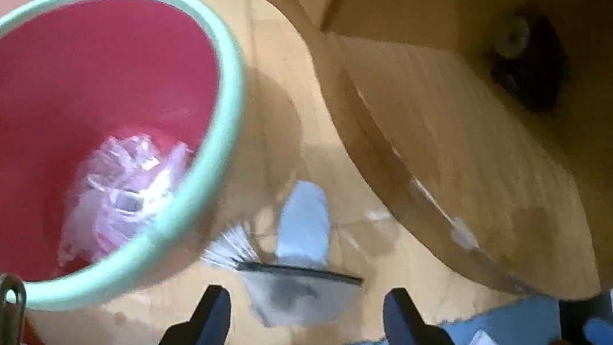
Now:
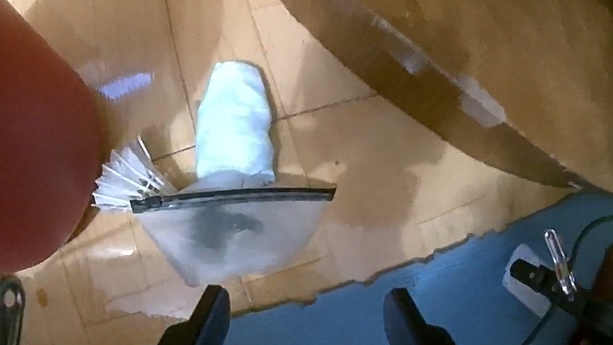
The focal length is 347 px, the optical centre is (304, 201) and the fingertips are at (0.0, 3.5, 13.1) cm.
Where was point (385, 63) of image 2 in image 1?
[409, 203]
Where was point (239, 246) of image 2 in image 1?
[303, 305]
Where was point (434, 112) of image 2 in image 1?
[432, 238]
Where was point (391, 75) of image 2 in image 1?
[410, 210]
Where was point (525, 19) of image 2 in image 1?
[498, 179]
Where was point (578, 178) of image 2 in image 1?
[524, 284]
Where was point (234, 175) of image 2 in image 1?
[302, 258]
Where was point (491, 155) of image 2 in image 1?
[466, 270]
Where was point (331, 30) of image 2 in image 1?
[376, 174]
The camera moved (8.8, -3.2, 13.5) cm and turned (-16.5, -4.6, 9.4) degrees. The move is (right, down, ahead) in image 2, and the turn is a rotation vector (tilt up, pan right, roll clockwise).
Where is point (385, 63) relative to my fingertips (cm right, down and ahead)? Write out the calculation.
In image 1: (409, 203)
Lens distortion: large, but it has little effect on this depth
Without the rotation = (409, 203) rotated by (16.5, 4.6, -9.4) degrees = (437, 78)
Shift in x = 437 - 385 = 52 px
Pixels from centre = 437 - 304 = 133 px
Depth = (focal length · move right - pixels from centre · move ahead) / shift = (347 · 8.8 - 133 · 13.5) / 52 = (3053.6 - 1795.5) / 52 = 1258.1 / 52 = 24.2 cm
Right of the camera ≈ 6.2 cm
Down from the camera ≈ -10.4 cm
Offset = (right, down, depth) - fingertips = (6.2, -10.4, 24.2) - (0.0, 3.5, 13.1) = (6.2, -13.9, 11.1) cm
If I closed now, would that point be between the fingertips? no
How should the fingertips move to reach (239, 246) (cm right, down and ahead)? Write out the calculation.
In image 1: (303, 305)
Lens distortion: small
Without the rotation = (303, 305) rotated by (16.5, 4.6, -9.4) degrees = (339, 199)
Shift in x = 339 - 239 = 100 px
Pixels from centre = 339 - 304 = 35 px
Depth = (focal length · move right - pixels from centre · move ahead) / shift = (347 · 8.8 - 35 · 13.5) / 100 = (3053.6 - 472.5) / 100 = 2581.1 / 100 = 25.8 cm
Right of the camera = (x - centre x) · depth / focal length = (239 - 304) · 25.8 / 347 = -4.8 cm
Down from the camera = (y - centre y) · depth / focal length = (246 - 201) · 25.8 / 347 = 3.3 cm
Offset = (right, down, depth) - fingertips = (-4.8, 3.3, 25.8) - (0.0, 3.5, 13.1) = (-4.8, -0.2, 12.7) cm
If I closed now, would that point be between the fingertips? no
